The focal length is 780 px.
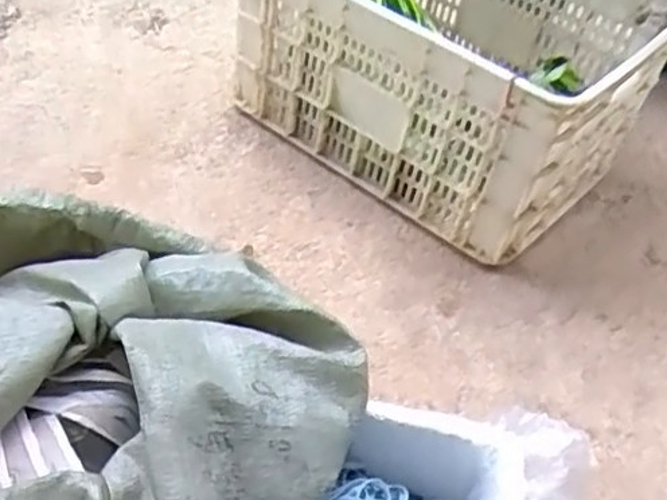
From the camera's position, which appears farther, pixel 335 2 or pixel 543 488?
pixel 335 2

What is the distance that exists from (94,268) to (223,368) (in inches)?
9.11

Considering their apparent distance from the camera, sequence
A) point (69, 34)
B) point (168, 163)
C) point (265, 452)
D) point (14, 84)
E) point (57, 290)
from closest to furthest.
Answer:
point (265, 452) < point (57, 290) < point (168, 163) < point (14, 84) < point (69, 34)

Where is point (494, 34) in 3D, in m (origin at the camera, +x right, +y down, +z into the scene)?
(0.265, -0.361, 1.400)

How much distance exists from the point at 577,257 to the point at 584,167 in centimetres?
13.7

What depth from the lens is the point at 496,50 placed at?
1409 millimetres

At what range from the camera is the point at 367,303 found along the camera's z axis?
1147mm

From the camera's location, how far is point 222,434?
733 mm

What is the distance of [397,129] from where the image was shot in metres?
1.203

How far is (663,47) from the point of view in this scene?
1.195m

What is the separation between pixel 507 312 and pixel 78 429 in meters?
0.644

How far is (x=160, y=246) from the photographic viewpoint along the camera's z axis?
37.21 inches

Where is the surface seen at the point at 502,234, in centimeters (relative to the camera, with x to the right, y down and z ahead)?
(24.2, -2.0, 118.9)

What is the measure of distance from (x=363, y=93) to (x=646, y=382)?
0.570 m

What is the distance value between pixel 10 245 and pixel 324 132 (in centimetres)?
56.6

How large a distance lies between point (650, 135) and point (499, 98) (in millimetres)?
554

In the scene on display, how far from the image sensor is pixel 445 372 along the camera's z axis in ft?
3.580

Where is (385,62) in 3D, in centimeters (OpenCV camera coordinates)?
(6.9, -26.2, 114.5)

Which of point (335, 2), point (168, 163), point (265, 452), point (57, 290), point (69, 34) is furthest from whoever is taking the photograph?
point (69, 34)

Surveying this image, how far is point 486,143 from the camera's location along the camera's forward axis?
43.73 inches

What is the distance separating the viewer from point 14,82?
145.3cm

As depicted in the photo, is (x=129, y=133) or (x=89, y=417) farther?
(x=129, y=133)

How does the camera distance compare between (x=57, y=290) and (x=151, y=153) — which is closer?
(x=57, y=290)
